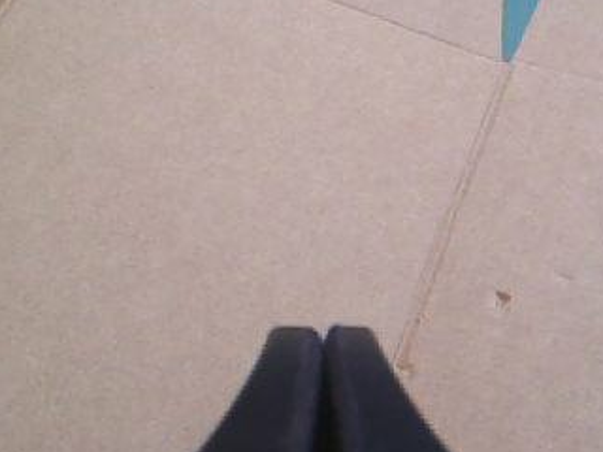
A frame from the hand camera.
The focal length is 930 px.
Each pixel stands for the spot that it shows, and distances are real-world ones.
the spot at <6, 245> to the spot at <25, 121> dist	2.1 in
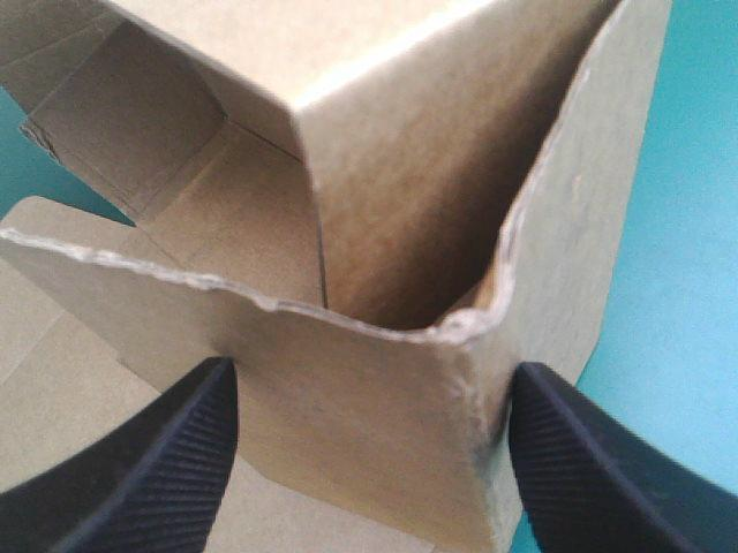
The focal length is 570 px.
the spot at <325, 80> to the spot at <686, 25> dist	11.8 in
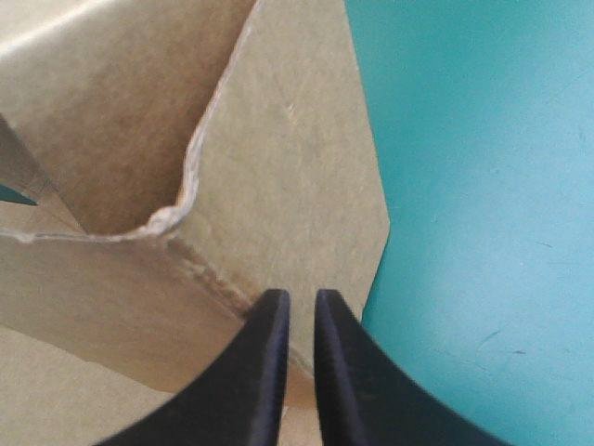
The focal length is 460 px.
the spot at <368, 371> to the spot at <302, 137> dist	3.2 in
